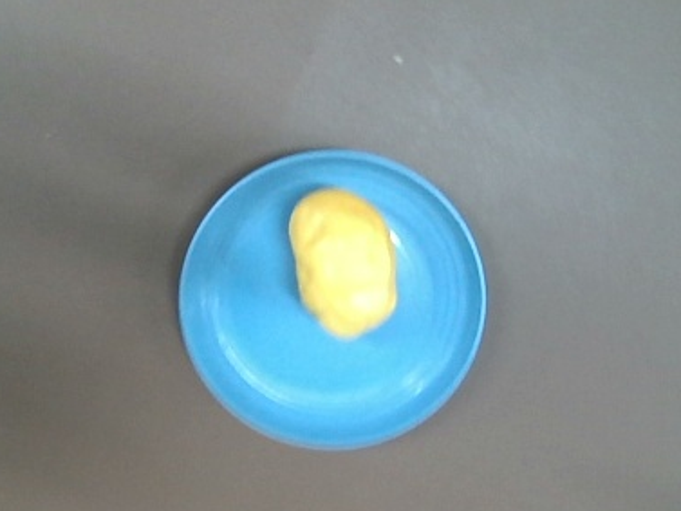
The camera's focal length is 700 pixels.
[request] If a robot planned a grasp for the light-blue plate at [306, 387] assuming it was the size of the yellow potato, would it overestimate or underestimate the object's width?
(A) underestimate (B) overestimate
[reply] A
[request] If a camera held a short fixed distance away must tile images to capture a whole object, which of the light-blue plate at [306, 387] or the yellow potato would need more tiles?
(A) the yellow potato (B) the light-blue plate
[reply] B
